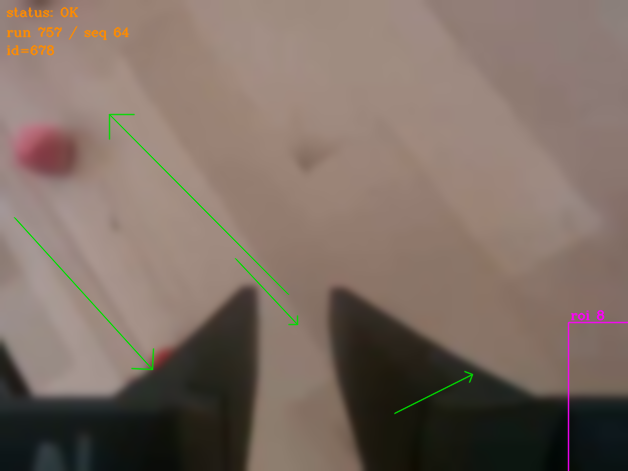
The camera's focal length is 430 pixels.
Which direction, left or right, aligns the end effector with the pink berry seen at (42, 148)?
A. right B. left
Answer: B. left
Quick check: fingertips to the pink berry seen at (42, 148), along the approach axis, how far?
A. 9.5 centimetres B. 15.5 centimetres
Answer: B. 15.5 centimetres
